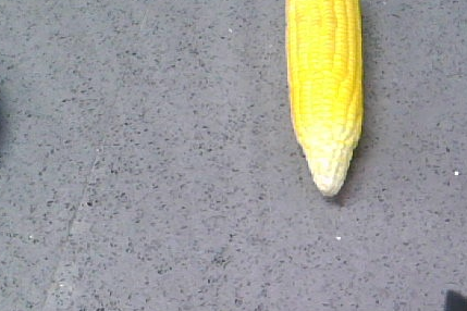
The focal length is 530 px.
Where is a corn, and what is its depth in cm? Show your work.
Position in the image: (322, 5)
Endpoints: (289, 77), (361, 77)
Span in the image = 361 - 289 = 72 px
Actual span ≈ 4.4 cm
Depth = focal length × actual span / span in the image = 530 × 4.4 / 72 = 32.4 cm
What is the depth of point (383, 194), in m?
0.321
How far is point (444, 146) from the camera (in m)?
0.343
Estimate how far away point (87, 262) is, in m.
0.289
